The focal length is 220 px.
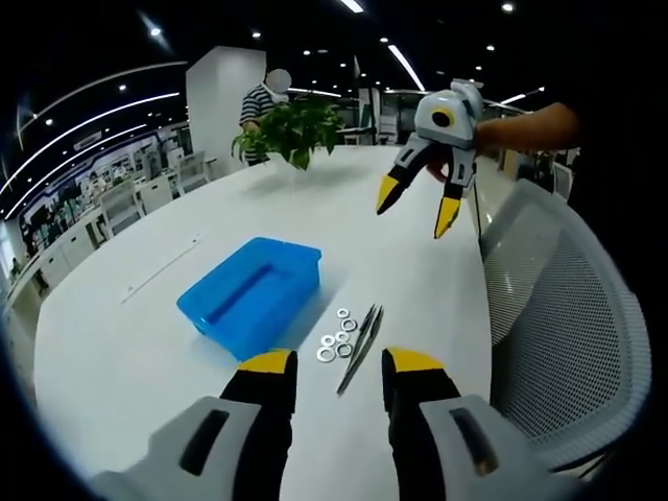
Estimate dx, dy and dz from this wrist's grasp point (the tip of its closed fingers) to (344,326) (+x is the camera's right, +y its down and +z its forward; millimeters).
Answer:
(4, 28, 132)

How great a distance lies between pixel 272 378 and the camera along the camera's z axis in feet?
0.269

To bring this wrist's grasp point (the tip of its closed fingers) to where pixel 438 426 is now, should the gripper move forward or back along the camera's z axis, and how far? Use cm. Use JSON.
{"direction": "back", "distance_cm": 7.2}

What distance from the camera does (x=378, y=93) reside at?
15.934 ft

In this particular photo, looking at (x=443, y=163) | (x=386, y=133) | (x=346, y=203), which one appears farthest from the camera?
(x=386, y=133)

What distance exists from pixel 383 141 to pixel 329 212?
612.2cm

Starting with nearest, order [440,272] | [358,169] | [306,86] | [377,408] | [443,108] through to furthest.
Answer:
[377,408]
[443,108]
[440,272]
[358,169]
[306,86]

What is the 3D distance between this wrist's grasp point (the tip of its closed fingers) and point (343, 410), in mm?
96

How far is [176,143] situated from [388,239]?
5701 millimetres

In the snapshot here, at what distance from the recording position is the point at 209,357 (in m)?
0.205

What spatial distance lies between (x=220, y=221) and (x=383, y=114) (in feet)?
20.367

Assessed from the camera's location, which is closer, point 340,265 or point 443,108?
point 443,108

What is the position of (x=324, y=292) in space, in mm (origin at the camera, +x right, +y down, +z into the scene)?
(-20, 56, 297)

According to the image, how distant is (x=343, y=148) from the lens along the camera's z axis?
1621mm

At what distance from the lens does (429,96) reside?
0.196 meters

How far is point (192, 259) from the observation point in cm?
38.5

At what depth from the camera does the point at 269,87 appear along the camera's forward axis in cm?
121.3

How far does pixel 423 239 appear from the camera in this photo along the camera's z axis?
400 mm

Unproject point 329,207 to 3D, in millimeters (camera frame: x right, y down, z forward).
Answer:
(-24, -114, 559)

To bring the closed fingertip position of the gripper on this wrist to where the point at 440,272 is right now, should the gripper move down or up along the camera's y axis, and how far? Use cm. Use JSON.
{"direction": "up", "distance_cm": 2.6}

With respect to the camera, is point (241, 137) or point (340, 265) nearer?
point (340, 265)

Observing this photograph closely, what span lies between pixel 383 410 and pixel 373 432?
0.024 m

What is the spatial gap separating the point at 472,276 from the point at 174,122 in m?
6.005

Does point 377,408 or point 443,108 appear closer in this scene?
point 377,408

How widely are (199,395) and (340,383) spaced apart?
0.502 feet

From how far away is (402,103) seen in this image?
4.899 meters

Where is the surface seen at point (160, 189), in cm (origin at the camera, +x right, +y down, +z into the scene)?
(-197.8, -69.1, 178.0)
